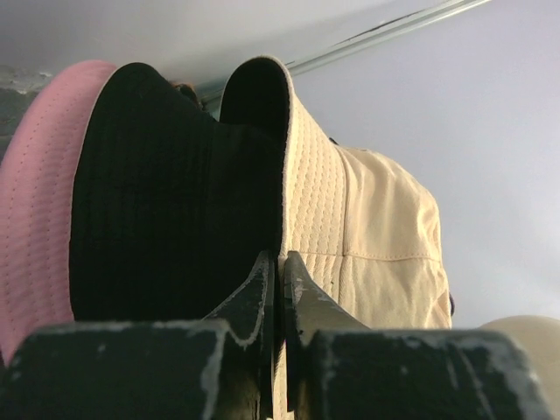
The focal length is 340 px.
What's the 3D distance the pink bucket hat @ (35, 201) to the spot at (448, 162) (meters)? Around 0.861m, point to point.
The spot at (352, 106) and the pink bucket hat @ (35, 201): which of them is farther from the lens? The spot at (352, 106) is the more distant one.
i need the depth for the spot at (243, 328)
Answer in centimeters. It's about 6.9cm away.
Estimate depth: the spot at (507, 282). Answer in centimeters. It's about 85.2cm away.
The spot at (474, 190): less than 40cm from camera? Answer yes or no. no
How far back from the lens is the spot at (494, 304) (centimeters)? The depth is 86.2cm.
